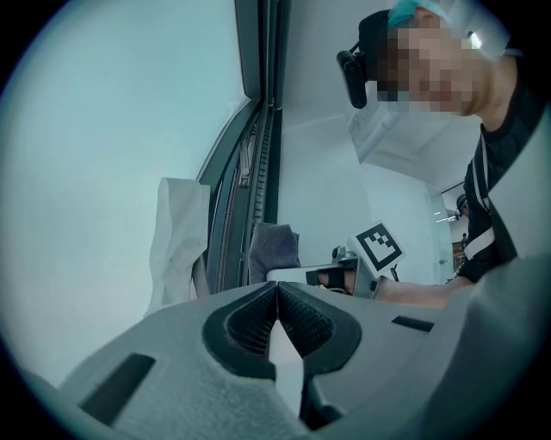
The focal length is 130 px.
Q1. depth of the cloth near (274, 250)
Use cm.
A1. 18.7 centimeters

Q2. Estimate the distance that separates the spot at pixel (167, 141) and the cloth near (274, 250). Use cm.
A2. 23.8 centimeters

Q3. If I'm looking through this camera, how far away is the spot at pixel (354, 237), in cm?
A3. 15.0 centimeters

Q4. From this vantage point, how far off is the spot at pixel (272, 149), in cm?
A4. 32.4 centimeters

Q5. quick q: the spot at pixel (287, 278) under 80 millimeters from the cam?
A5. nope

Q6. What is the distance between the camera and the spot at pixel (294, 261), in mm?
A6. 188 millimeters

